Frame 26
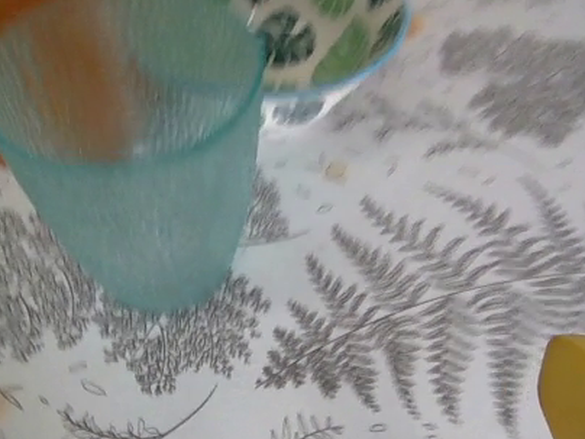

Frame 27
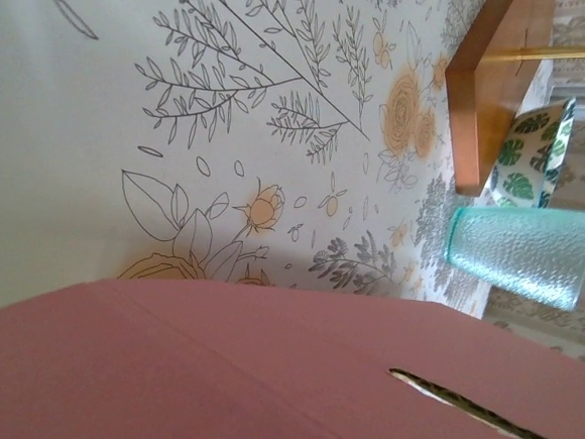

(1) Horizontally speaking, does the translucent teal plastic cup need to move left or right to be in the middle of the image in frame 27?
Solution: left
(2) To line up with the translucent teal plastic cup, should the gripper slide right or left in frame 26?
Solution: left
